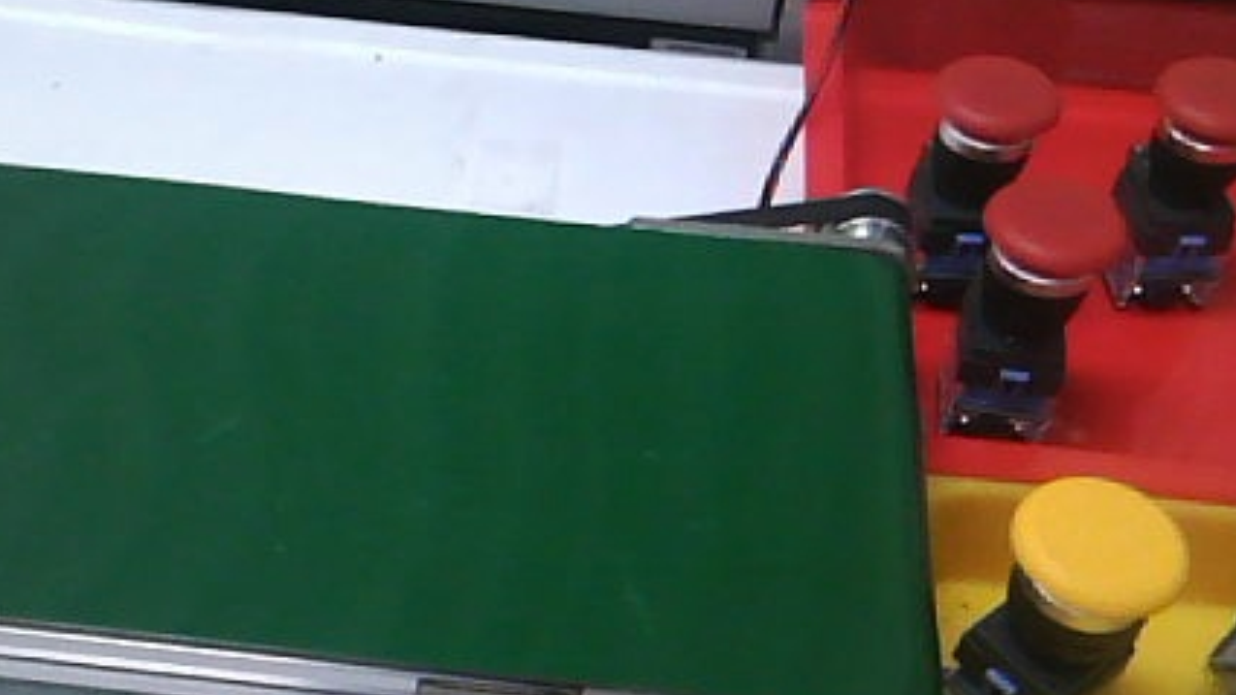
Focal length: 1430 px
Prompt: Before the grasp: does the yellow button at (x=1089, y=539) fit within a 1 centimetre grip aperture? True or false?
Response: false

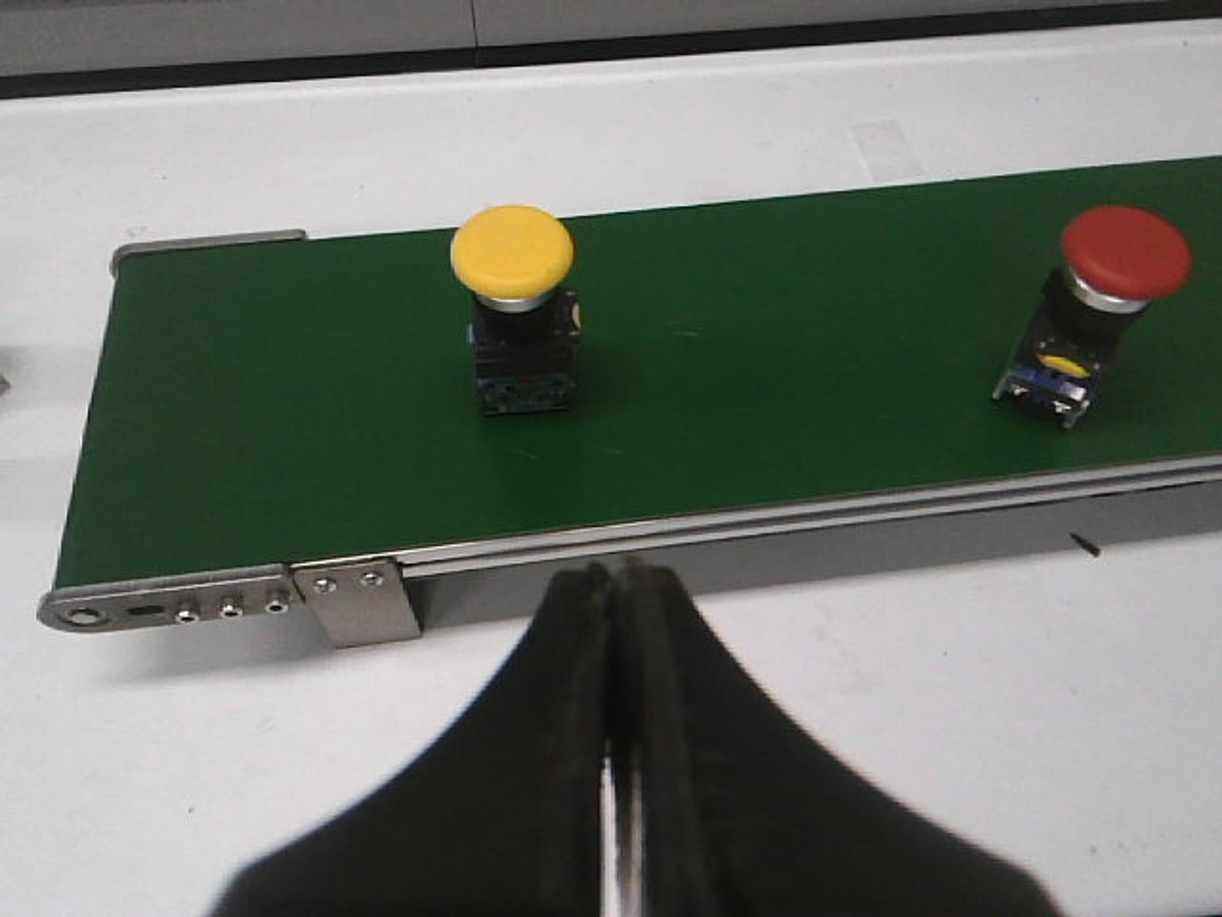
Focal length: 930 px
Prompt: Before the grasp: does the yellow mushroom-head push button at (x=510, y=253) fit within a 1.6 centimetres grip aperture? True or false?
Response: false

